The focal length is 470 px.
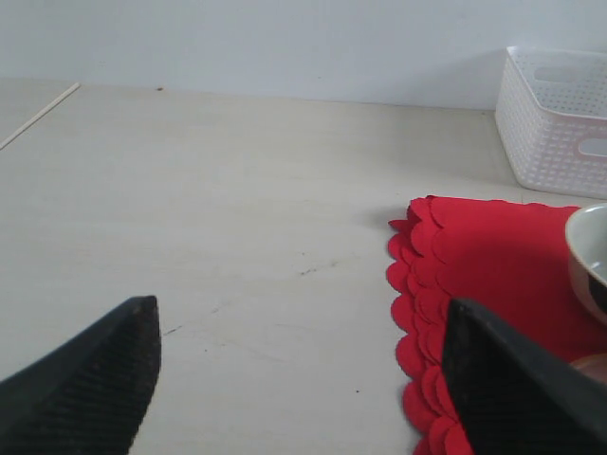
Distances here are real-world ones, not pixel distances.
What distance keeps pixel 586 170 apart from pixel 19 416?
0.463 m

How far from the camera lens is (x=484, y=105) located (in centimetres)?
60.4

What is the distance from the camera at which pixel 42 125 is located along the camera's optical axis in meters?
0.524

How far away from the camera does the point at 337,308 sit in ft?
1.049

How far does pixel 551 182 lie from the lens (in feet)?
1.445

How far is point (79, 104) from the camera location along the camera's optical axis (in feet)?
1.878

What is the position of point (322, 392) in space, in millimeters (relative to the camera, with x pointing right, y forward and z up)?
(12, 267, -106)

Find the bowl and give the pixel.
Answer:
(590,256)

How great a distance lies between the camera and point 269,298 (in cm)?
32.5

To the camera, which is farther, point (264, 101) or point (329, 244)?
point (264, 101)

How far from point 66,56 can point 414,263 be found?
0.527 metres

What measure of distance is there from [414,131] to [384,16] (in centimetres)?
13.9

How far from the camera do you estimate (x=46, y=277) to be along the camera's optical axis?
13.13 inches

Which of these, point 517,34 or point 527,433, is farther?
point 517,34

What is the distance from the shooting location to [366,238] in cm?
38.4

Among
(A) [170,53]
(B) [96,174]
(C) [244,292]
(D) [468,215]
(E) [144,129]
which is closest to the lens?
(C) [244,292]

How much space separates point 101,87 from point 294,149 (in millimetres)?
295

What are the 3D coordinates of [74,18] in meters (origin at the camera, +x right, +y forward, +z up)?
(-0.281, 0.584, 0.233)
